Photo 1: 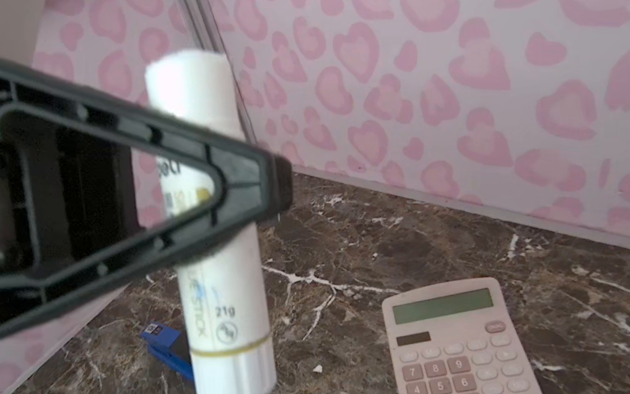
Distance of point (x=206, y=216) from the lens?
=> About 10.3 centimeters.
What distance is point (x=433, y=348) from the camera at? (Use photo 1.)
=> It's about 40.9 centimeters away.
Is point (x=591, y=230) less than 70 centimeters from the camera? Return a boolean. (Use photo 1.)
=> True
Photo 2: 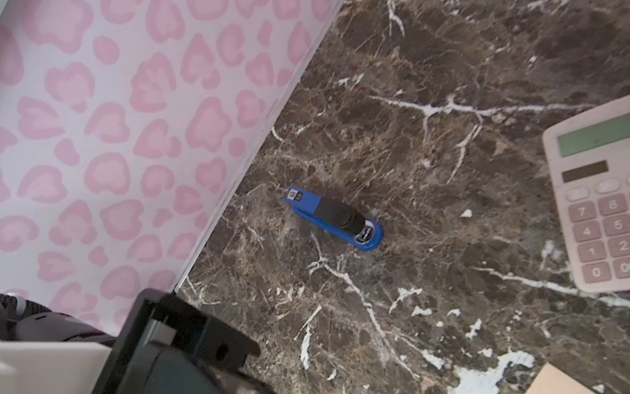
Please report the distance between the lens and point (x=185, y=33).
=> That's 66.1 centimeters.
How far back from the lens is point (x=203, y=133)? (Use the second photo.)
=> It's about 73.4 centimeters away.
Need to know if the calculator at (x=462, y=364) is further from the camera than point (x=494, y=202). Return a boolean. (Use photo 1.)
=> False
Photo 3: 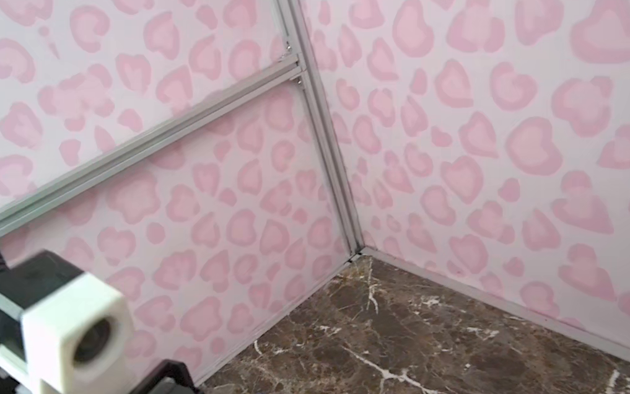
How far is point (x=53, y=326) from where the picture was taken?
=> Looks like 13.3 centimeters.
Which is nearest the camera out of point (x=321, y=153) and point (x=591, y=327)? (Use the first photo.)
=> Point (x=591, y=327) is closer.
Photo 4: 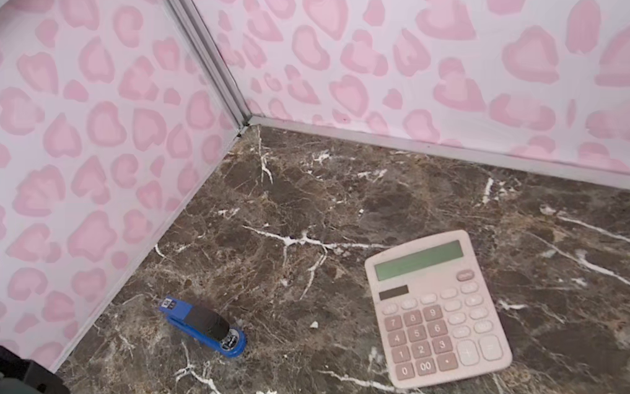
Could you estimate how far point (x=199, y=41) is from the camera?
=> It's about 79.3 centimeters away.
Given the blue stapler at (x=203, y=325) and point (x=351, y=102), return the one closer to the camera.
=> The blue stapler at (x=203, y=325), it seems.
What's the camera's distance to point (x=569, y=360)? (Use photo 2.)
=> The camera is 36.3 centimeters from point (x=569, y=360).
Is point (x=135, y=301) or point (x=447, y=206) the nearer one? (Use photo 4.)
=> I'd say point (x=447, y=206).
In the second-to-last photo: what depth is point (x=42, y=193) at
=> 57.8 centimeters.
